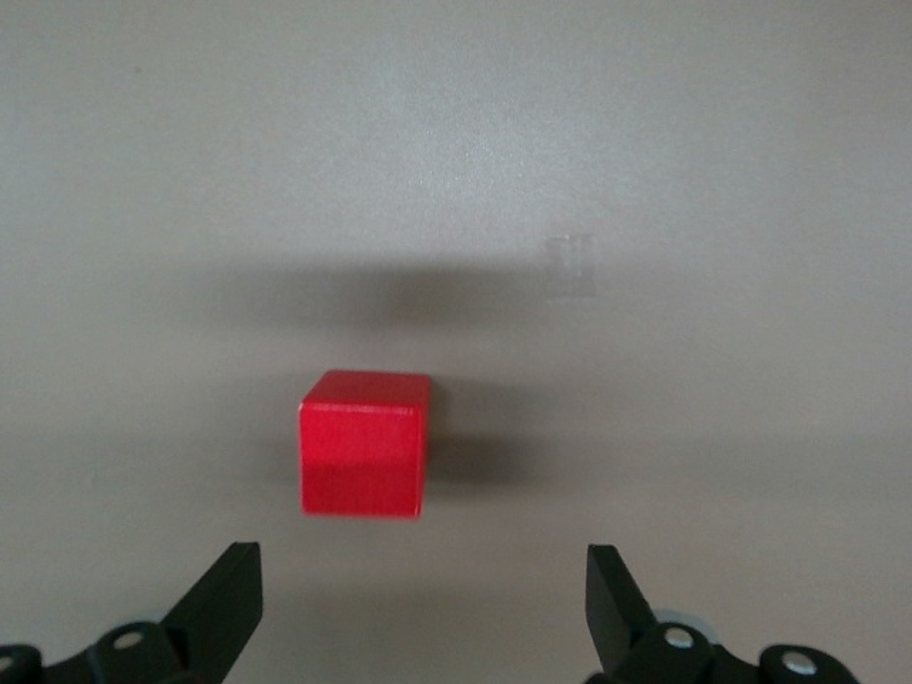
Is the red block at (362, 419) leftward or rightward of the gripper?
Left.

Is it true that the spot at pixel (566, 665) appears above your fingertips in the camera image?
No.

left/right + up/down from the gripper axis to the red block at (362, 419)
Left by 28 millimetres, then up by 29 millimetres.

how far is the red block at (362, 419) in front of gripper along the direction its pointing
56 millimetres.

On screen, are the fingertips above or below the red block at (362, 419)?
Below.

